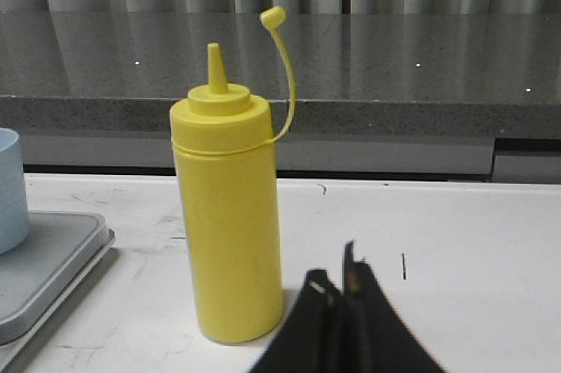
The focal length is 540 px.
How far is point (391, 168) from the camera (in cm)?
61.0
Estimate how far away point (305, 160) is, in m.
0.61
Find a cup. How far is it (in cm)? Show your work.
Position in the image: (8, 223)
Edges: (7, 128), (7, 250)
Span in the image = 250 - 128 = 122 px
Actual span ≈ 9.4 cm
Depth = focal length × actual span / span in the image = 540 × 9.4 / 122 = 41.6 cm
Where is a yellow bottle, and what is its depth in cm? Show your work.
Position in the image: (222, 140)
Edges: (176, 171), (274, 176)
Span in the image = √((274 - 176)² + (176 - 171)²) = 98 px
Actual span ≈ 6.0 cm
Depth = focal length × actual span / span in the image = 540 × 6.0 / 98 = 33.1 cm
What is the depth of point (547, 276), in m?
0.44
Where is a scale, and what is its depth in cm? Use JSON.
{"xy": [29, 280], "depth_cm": 38.3}
